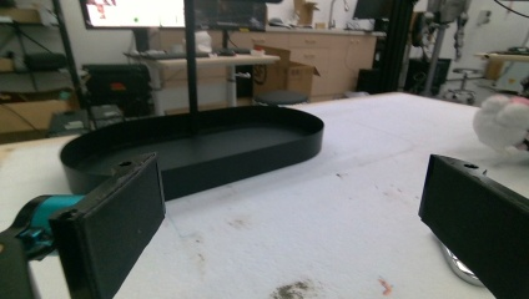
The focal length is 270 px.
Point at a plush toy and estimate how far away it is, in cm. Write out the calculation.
Location: (503, 117)
Opposite edges: (500, 95), (500, 150)
Apparent size = 150 - 95 = 55 px
True size ~ 6.3 cm
Distance from the camera = focal length * true size / apparent size = 270 * 6.3 / 55 = 30.9 cm
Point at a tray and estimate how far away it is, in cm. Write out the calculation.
Location: (250, 156)
Opposite edges: (65, 170), (322, 138)
Apparent size = sqrt((322 - 65)**2 + (170 - 138)**2) = 259 px
True size ~ 25.3 cm
Distance from the camera = focal length * true size / apparent size = 270 * 25.3 / 259 = 26.4 cm
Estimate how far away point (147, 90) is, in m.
2.60
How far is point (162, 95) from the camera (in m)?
1.76
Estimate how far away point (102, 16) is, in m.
1.36
